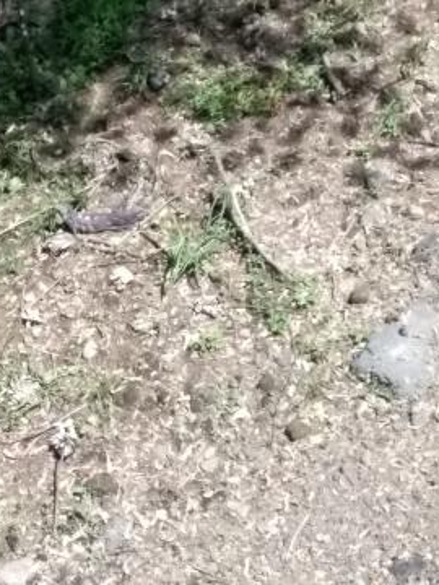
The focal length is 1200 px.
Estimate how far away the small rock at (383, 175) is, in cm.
441.0
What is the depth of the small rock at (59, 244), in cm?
447.7
